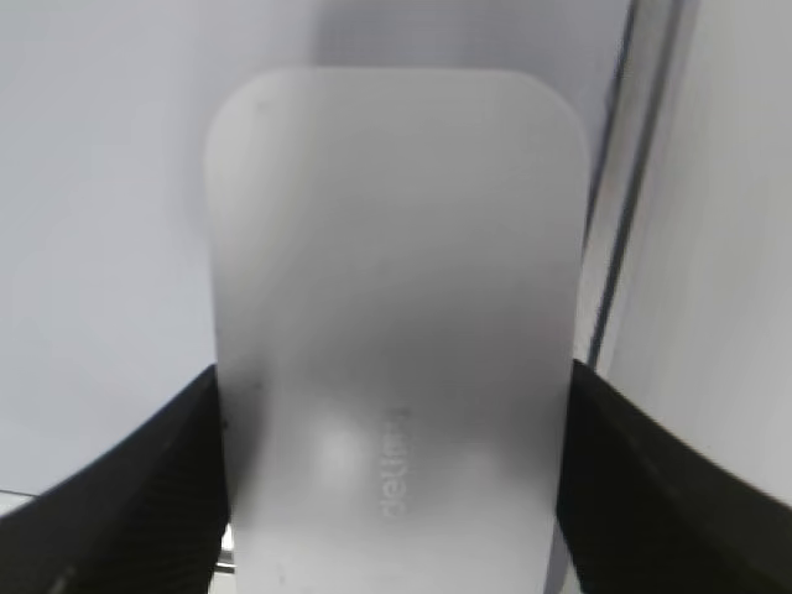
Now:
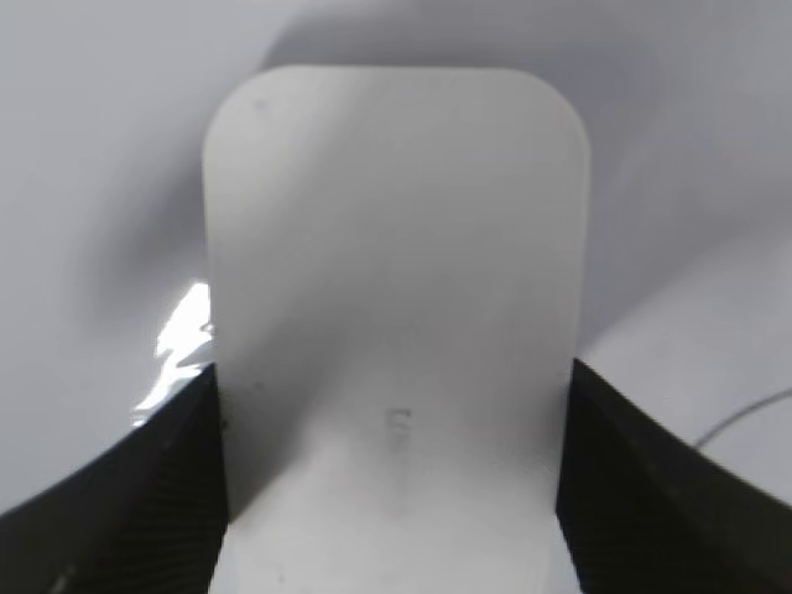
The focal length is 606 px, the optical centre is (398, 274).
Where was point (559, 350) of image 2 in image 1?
moved
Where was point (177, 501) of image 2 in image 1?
on the gripper
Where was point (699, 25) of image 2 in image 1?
out of view
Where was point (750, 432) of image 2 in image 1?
out of view
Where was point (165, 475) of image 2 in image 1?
on the gripper
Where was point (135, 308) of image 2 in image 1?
out of view
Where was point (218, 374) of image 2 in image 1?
on the gripper
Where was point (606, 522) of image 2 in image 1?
on the gripper
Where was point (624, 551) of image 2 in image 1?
on the gripper
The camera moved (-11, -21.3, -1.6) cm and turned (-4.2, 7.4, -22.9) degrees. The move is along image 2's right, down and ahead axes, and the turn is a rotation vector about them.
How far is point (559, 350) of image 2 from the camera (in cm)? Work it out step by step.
Match in image 1: it moved, so can't triangulate
Estimated depth ≈ 10.5 cm
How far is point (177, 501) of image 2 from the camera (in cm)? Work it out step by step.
Match in image 1: it moves with the camera, so can't triangulate
Estimated depth ≈ 8.7 cm
